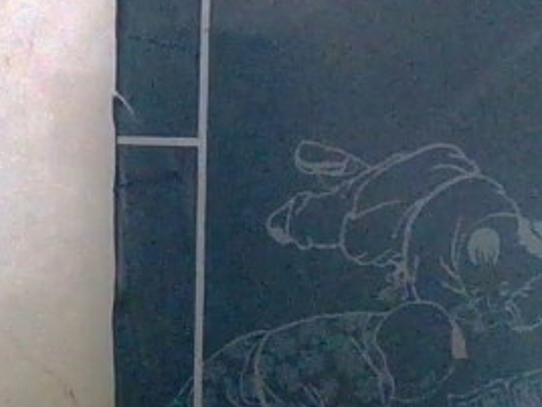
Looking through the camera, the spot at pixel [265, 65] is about 0.089 metres away.
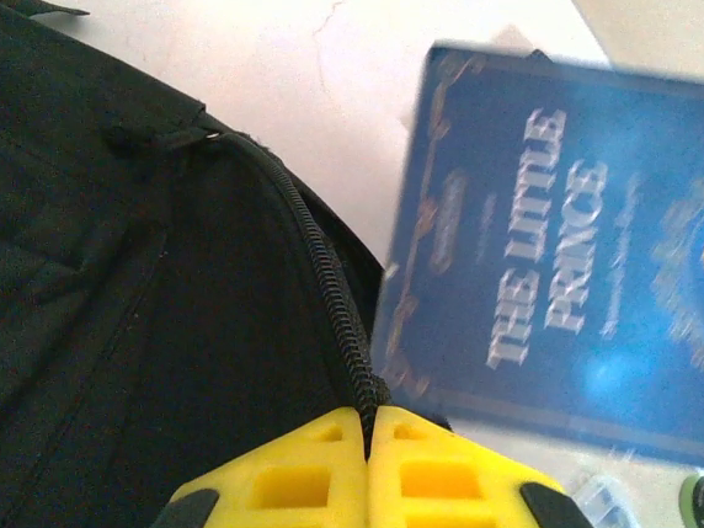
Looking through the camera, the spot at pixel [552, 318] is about 0.180 metres away.
